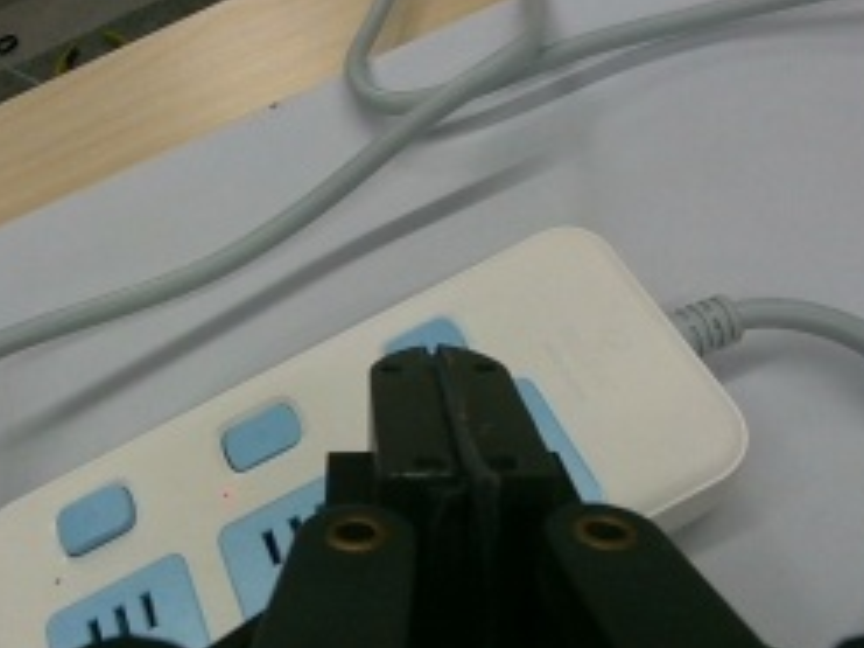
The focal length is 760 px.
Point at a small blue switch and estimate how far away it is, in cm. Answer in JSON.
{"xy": [96, 520], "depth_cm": 17.0}
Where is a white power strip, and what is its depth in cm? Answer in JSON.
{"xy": [141, 548], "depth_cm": 16.7}
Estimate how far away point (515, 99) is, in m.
0.242
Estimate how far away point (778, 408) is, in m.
0.180
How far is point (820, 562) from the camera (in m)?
0.163
